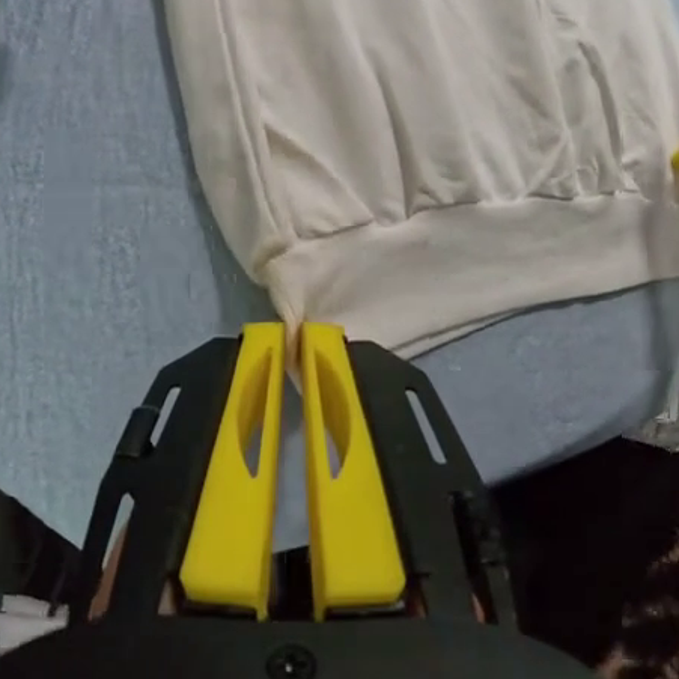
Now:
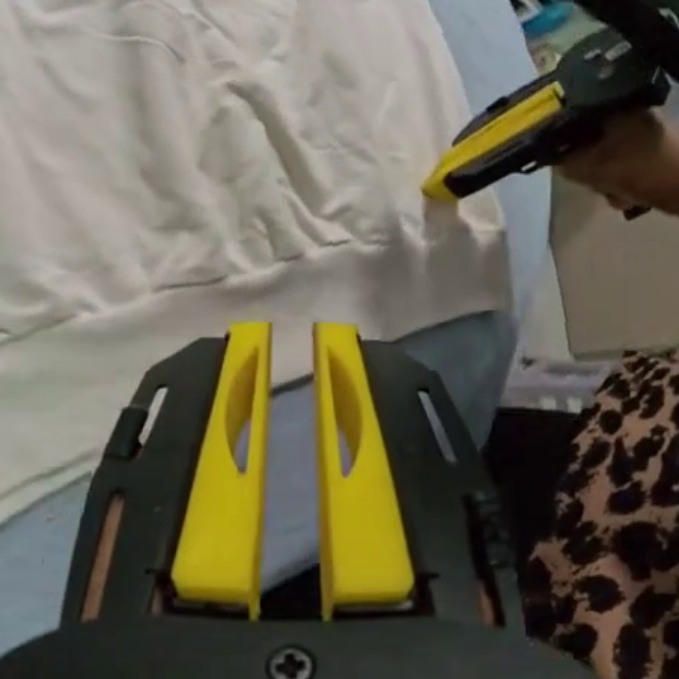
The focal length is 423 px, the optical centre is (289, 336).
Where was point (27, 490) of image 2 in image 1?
[420, 342]
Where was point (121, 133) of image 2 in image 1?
[500, 58]
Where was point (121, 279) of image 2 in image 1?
[506, 178]
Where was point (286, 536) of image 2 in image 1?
[565, 426]
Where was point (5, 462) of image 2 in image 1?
[410, 314]
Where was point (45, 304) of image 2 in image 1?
[465, 183]
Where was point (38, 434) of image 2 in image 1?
[440, 293]
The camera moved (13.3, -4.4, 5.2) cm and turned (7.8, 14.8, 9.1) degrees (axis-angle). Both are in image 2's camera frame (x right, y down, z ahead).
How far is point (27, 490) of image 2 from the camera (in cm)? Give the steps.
Match in image 1: (420, 342)
Lens distortion: too large to triangulate
Depth by eye ≈ 16.5 cm
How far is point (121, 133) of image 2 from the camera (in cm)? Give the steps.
Match in image 1: (500, 58)
Lens distortion: too large to triangulate
Depth by eye ≈ 20.0 cm
